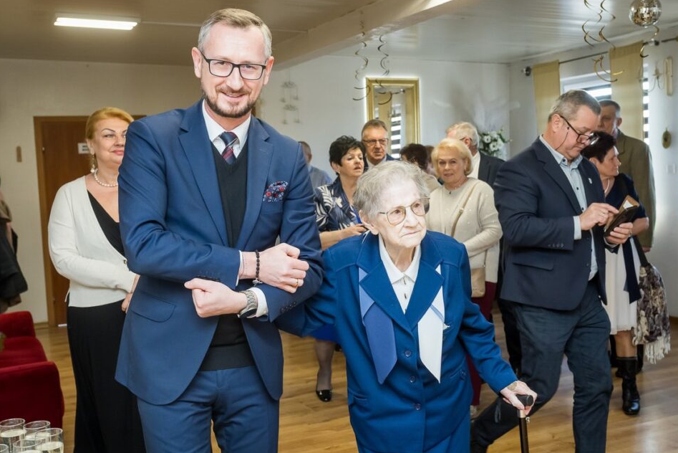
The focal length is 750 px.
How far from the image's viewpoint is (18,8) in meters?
6.02

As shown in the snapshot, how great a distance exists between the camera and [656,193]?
819 cm

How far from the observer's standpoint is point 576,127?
337 cm

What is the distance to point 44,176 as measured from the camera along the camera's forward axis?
872cm

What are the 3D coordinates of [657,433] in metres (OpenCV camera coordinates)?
(1.83, 1.19, 4.36)

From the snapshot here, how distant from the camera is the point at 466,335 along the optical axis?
7.81ft

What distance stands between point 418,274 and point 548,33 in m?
6.89

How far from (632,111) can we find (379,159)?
4219 millimetres

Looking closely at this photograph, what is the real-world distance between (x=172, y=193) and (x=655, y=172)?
7421 mm

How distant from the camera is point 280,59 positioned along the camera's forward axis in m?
8.39

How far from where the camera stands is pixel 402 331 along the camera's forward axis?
7.33 ft

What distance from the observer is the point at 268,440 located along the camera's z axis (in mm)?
2032

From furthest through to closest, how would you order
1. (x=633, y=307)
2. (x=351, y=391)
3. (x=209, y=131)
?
(x=633, y=307), (x=351, y=391), (x=209, y=131)

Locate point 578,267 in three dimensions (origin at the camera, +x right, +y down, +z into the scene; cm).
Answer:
(107, 18, 338)

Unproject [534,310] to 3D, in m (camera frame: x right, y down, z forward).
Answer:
(0.89, 0.38, 3.44)

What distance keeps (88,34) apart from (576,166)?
17.4 feet

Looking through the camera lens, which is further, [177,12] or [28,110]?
[28,110]

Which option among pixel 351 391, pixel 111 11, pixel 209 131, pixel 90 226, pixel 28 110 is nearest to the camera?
pixel 209 131

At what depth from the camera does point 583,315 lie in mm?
3432

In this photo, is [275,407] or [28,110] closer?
[275,407]

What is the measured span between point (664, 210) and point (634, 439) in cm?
446

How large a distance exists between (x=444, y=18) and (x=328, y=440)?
4.49 meters

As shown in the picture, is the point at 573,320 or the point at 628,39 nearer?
the point at 573,320
